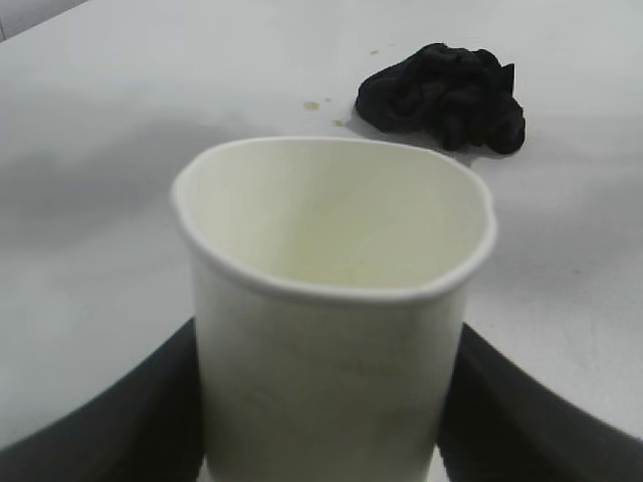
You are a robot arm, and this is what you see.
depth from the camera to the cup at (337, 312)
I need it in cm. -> 7.4 cm
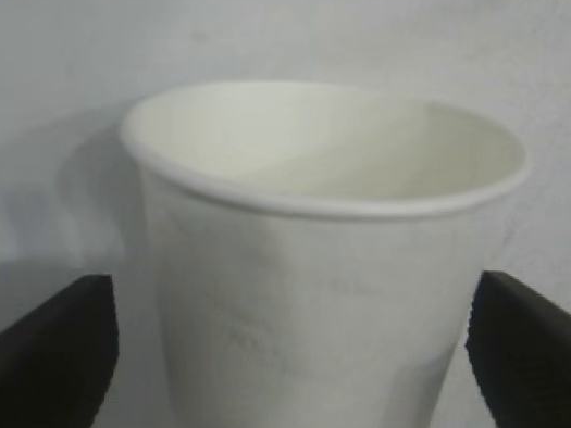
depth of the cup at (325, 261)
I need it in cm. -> 7.4 cm
